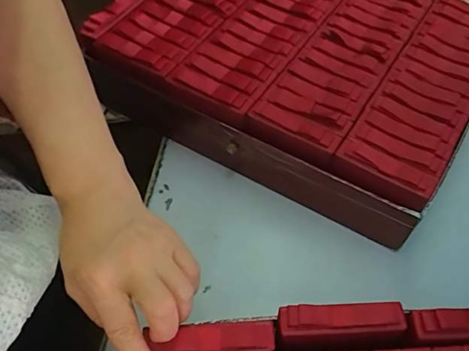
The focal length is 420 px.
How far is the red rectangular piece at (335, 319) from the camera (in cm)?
29.5
